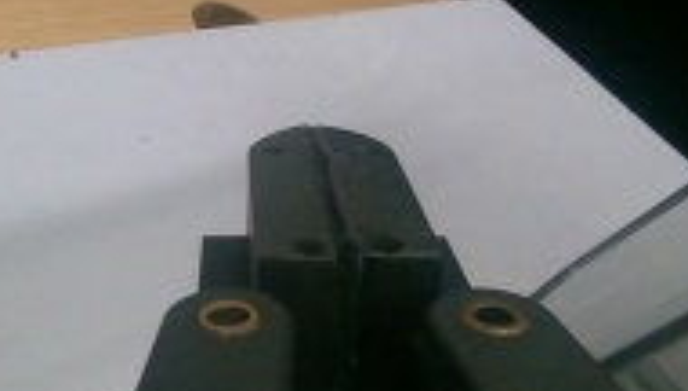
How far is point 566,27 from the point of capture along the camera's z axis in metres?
1.07

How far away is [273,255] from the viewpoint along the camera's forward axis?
0.09 meters

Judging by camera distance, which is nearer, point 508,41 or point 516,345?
point 516,345

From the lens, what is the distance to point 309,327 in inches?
3.26

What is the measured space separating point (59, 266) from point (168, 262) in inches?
1.41

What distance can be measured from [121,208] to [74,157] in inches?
0.96

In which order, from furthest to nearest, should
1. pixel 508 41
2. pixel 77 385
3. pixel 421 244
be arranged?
pixel 508 41 > pixel 77 385 > pixel 421 244

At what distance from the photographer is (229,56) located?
346mm

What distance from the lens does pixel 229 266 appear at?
95 millimetres

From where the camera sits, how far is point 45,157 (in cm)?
24.6

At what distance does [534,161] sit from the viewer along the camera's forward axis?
0.42m

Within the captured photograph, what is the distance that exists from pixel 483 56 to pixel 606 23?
2.018ft

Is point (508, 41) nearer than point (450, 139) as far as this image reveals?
No

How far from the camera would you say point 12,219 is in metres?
0.22

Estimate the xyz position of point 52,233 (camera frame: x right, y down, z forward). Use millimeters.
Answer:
(-88, 11, 227)

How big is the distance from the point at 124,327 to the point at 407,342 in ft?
0.50

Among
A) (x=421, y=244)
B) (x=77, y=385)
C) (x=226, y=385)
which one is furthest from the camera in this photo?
(x=77, y=385)

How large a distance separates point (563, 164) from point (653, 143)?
11.6 centimetres

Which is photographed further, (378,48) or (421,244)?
(378,48)

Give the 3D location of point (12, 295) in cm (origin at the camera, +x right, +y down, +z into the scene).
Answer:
(-9.1, 2.7, 20.5)

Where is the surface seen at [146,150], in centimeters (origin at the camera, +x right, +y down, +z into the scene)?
(-7.1, -1.6, 27.5)

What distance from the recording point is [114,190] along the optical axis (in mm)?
253
